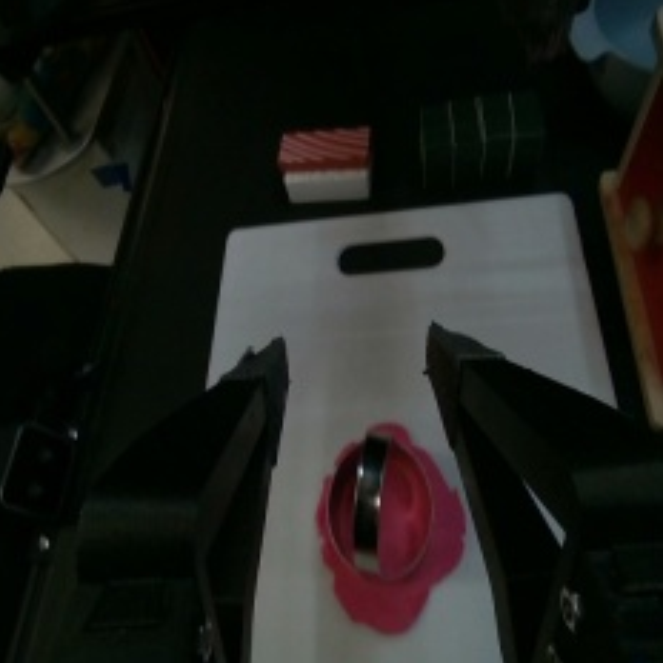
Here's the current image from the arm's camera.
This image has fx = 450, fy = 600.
Cropping away the upper part of the picture bit by bit, which of the toy sushi roll at (x=484, y=132) or the pink dough at (x=398, y=590) is the last to remain?
the pink dough
To push the toy sushi roll at (x=484, y=132) off the nearer of the photo's left and right edges, which side of it do I poke, left or right?
left
